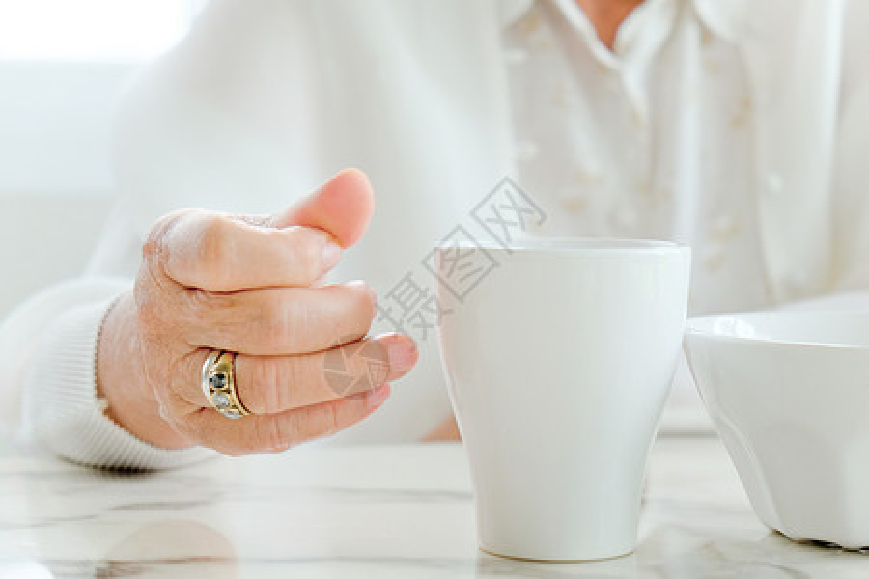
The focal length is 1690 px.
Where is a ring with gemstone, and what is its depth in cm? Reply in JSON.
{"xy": [223, 385], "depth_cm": 56.7}
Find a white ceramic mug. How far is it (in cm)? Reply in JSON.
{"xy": [560, 386], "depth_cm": 50.1}
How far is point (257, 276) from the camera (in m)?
0.537
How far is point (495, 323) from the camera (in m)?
0.500
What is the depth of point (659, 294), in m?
0.501
